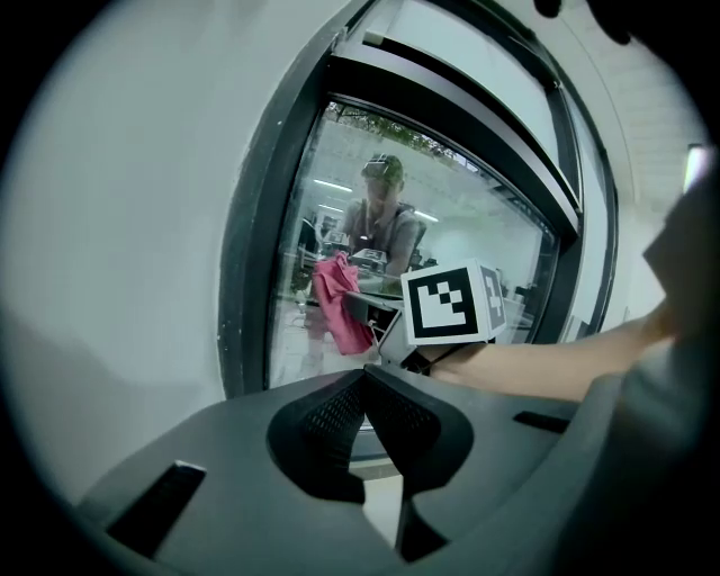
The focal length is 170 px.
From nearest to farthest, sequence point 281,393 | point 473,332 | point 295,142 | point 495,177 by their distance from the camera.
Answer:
point 281,393
point 473,332
point 295,142
point 495,177

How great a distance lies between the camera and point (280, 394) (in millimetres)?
67

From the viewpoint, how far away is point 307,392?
0.235 feet

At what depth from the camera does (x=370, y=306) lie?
0.646 feet

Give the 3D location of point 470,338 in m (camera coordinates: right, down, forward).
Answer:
(0.080, 0.040, 0.110)

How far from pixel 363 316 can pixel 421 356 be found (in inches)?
3.10

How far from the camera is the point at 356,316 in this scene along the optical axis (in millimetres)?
210

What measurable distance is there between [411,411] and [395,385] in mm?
16

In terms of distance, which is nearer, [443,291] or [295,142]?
[443,291]

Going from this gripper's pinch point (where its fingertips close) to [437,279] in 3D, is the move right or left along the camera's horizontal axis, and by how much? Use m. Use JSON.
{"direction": "right", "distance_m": 0.052}

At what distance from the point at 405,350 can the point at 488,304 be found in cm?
8.9

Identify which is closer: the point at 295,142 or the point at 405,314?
the point at 405,314

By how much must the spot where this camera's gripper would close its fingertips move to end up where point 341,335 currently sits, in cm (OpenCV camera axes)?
(-3.9, 2.1, 12.7)

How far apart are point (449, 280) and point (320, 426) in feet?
0.415

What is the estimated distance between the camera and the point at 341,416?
7.6cm

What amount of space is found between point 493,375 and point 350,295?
7.12 inches

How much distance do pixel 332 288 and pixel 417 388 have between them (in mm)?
185

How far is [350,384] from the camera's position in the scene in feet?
0.276

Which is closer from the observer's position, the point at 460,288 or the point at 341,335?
the point at 460,288

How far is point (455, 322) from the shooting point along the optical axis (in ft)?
0.391

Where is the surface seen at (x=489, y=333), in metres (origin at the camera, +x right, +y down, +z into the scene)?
(0.091, 0.035, 0.102)

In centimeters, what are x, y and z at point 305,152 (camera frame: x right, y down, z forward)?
(-10.4, -23.9, 25.1)

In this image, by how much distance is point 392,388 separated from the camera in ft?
0.252

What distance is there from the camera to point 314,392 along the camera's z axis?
7.3 centimetres

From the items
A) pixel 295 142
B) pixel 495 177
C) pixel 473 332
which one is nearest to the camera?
pixel 473 332

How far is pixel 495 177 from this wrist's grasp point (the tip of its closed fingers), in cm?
49.8

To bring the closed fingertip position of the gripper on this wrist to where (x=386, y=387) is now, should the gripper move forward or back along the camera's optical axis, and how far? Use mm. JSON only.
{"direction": "back", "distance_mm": 29}
